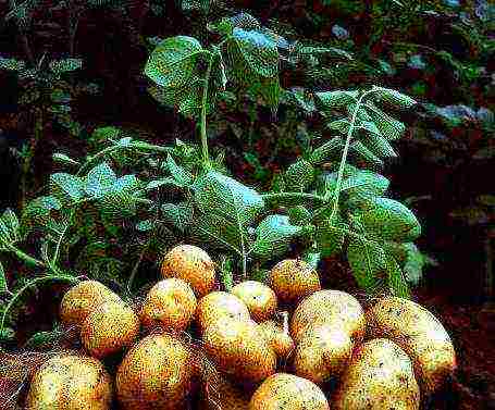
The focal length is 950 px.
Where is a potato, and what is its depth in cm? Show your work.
Position in the image: (416, 339)
Edge pixels: (381, 299), (448, 376)
Size in pixels = √((448 - 381)² + (376 - 299)²) = 102 px
Physical size ≈ 9.3 cm
Depth = focal length × physical size / size in pixels = 950 × 9.3 / 102 = 86.6 cm
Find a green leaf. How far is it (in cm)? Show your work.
Position in the image: (387, 219)
Edge pixels: (357, 206), (420, 233)
Size in pixels = √((420 - 357)² + (233 - 206)²) = 69 px
Physical size ≈ 6.8 cm
Depth = focal length × physical size / size in pixels = 950 × 6.8 / 69 = 93.6 cm
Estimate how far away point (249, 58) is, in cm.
99.7
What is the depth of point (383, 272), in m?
0.938
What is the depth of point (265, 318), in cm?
89.6
